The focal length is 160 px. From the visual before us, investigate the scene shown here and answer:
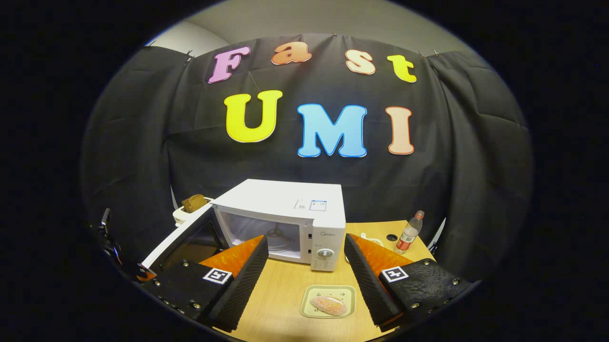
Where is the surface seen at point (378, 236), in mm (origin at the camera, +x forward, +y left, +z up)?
(572, -325, -317)

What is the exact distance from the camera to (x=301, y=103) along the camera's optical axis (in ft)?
2.242

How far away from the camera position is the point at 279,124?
28.18 inches

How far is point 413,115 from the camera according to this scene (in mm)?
642

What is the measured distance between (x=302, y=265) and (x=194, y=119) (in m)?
0.990

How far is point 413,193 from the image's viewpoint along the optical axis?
2.396ft

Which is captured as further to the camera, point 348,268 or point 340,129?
point 340,129

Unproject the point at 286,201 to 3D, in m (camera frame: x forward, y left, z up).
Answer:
(0.458, 0.057, -0.096)

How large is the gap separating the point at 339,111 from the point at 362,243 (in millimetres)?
712

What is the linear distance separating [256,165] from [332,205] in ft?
1.642

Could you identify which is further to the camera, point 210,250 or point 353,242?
point 210,250

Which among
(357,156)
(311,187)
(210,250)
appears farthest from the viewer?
(357,156)

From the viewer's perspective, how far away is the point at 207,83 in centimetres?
62.3

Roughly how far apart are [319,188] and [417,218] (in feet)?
1.282

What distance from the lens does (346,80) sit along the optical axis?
63.8 cm

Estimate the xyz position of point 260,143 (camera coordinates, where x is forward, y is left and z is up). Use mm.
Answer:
(744, 227, 177)

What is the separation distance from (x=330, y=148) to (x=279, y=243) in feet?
1.745

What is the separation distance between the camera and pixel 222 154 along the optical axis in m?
0.741

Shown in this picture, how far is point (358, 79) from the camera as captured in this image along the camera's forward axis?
632 millimetres

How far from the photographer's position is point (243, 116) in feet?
2.287

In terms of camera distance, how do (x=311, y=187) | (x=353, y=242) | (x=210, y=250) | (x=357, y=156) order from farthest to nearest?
(x=357, y=156) > (x=311, y=187) > (x=210, y=250) > (x=353, y=242)

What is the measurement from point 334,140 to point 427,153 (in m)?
0.574

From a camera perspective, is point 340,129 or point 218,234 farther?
point 340,129
